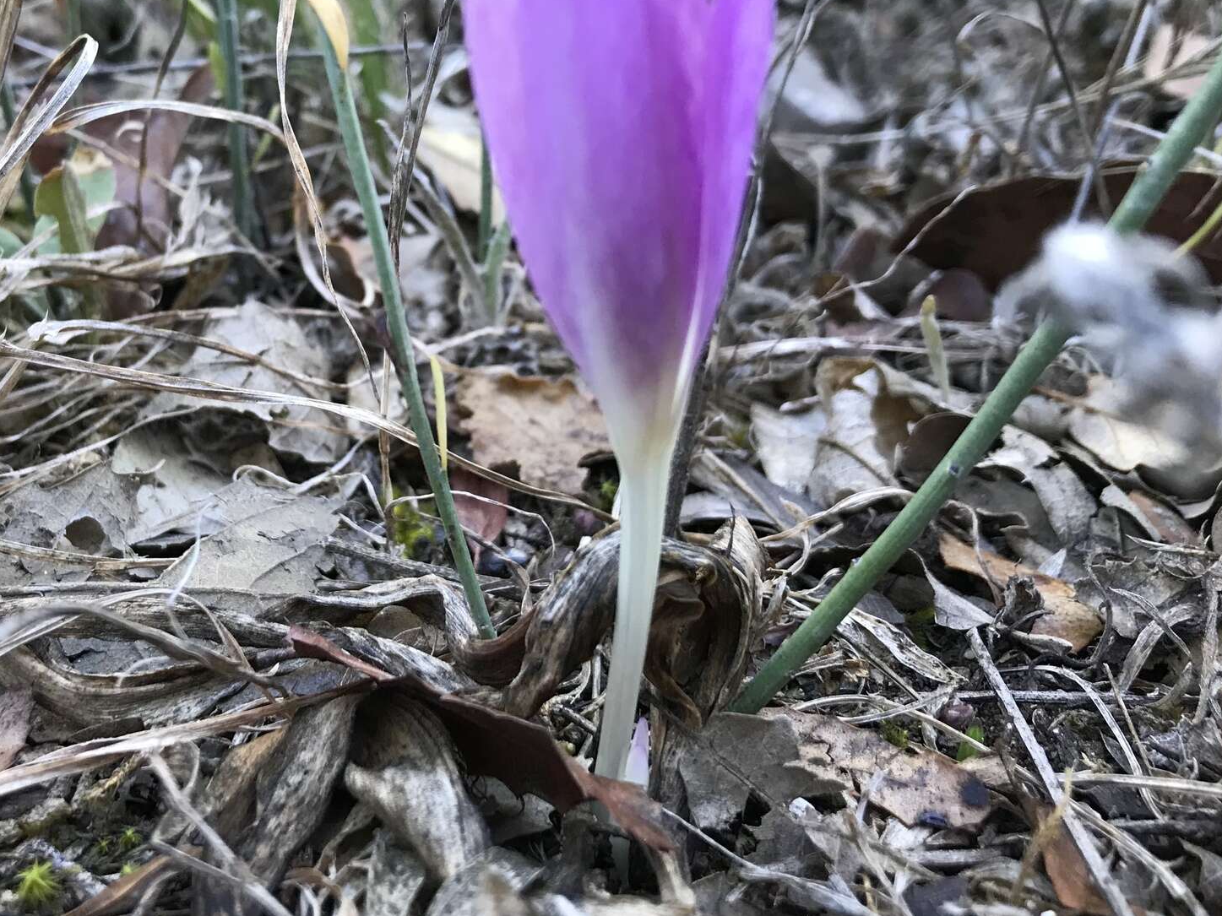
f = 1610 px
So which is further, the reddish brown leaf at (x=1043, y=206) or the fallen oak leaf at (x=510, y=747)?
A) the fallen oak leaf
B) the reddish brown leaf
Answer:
B
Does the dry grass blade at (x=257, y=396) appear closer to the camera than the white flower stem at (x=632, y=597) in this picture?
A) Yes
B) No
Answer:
B
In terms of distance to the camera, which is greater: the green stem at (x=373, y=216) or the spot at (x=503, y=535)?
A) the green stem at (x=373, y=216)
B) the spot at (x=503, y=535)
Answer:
B
